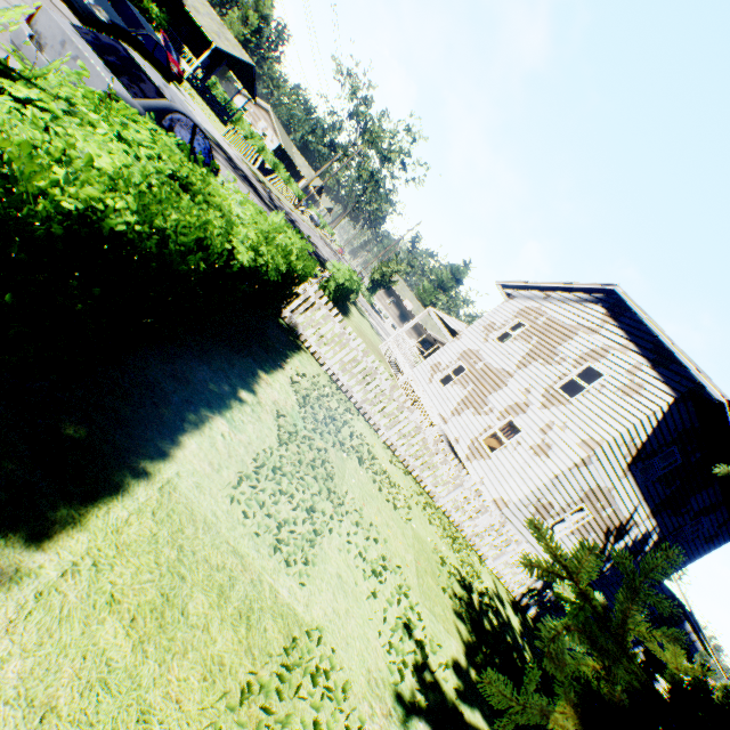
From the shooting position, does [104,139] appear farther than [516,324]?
No

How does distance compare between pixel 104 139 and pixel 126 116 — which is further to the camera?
pixel 126 116

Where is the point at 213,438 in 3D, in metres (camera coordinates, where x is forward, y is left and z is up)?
(4.09, 1.69, -0.82)

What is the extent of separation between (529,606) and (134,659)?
39.1ft

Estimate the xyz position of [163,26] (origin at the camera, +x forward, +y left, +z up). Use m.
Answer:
(19.31, 10.65, 17.89)

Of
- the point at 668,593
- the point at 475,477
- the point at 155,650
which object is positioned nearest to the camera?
the point at 155,650

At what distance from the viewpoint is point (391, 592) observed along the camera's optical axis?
5.11 m

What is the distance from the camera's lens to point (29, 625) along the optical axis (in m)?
1.88

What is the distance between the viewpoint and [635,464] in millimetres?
12258

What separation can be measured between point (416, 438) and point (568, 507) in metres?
6.93

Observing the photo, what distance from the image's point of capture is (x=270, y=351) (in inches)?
289

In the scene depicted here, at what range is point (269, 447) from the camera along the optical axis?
4918mm

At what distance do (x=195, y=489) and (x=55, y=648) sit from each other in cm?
152

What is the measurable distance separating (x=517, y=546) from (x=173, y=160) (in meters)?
11.7

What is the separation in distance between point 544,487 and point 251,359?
10508mm

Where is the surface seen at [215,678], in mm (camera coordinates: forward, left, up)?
(2469, 1015, -2118)

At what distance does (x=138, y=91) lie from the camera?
624 centimetres

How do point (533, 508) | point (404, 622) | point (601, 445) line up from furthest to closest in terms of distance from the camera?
point (533, 508)
point (601, 445)
point (404, 622)

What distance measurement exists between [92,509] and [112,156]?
89.1 inches

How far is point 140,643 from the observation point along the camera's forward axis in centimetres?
224

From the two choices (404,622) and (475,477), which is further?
(475,477)

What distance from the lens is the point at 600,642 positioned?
8.21 feet

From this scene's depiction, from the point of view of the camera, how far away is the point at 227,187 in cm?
402
